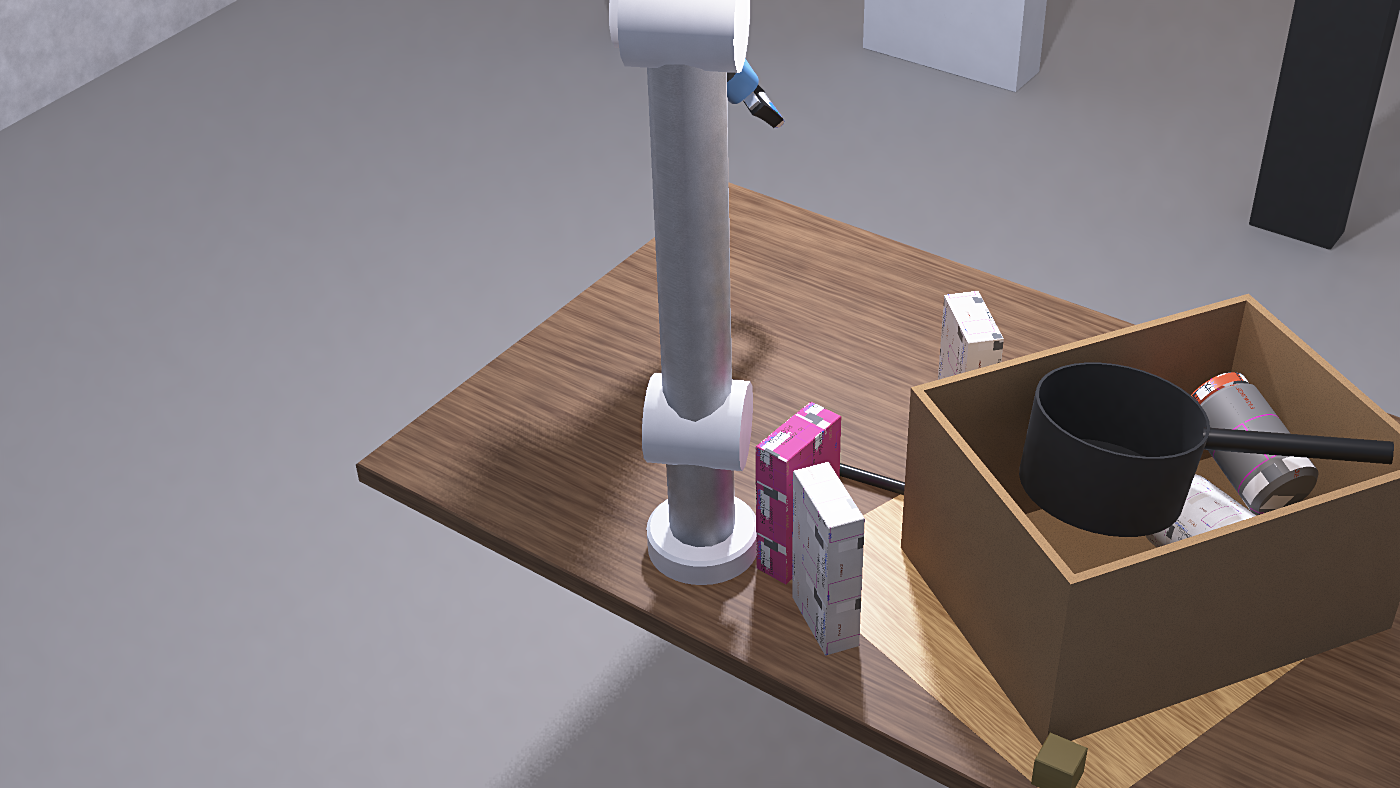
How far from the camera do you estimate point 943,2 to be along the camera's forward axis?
167.90 inches

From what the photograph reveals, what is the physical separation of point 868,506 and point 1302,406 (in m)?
0.467

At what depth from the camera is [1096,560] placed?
5.828ft

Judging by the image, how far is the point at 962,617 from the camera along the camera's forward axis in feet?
5.551

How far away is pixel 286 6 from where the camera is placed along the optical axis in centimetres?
480.3

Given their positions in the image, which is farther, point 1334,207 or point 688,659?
point 1334,207

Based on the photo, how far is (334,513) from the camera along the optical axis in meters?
3.102

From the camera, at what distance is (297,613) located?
2902 millimetres

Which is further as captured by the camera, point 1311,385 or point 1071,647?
point 1311,385

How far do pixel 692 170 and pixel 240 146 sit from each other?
295.4cm

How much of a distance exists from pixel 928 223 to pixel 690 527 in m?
2.196

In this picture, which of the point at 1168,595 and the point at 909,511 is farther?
the point at 909,511

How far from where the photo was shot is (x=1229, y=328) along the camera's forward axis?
1.783 meters

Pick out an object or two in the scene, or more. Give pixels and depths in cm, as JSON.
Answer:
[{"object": "cube", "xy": [1059, 763], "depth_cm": 152.5}, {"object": "jar", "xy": [1252, 470], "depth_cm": 163.0}]

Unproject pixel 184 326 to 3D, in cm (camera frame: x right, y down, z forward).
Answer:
(-110.2, -14.4, 358.2)

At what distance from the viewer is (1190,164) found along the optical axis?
398.3 centimetres

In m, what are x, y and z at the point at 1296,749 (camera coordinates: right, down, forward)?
(0.561, 0.335, 1.576)

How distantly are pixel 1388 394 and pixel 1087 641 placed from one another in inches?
80.88
